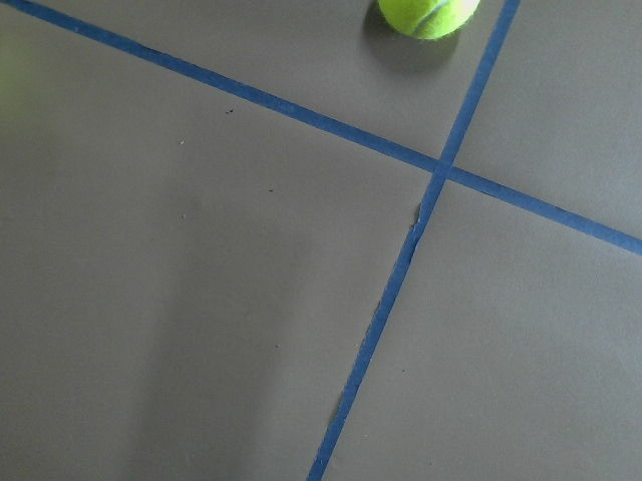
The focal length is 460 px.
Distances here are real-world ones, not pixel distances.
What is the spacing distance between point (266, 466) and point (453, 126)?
28.7cm

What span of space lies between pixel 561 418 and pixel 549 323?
0.071 metres

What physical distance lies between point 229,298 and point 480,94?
0.235m

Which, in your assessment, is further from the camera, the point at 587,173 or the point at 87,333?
the point at 87,333

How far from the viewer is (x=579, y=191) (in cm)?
33.0

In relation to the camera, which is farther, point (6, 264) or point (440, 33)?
point (6, 264)

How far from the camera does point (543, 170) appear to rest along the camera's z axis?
331 millimetres

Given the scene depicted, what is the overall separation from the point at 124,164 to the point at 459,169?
24.6 cm

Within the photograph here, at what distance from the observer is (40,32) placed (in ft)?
1.127

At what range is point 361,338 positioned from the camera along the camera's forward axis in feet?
1.121

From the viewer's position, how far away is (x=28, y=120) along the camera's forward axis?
34.6 cm

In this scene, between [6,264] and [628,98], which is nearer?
[628,98]

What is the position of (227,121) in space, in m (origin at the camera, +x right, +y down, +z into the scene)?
(-0.070, -0.086, 0.340)

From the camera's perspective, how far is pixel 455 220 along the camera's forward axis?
0.335m

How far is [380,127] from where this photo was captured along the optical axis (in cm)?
33.5

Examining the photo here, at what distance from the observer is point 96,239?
0.348m

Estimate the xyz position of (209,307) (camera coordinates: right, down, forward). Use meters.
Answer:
(-0.084, 0.051, 0.346)

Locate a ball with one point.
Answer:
(428,13)
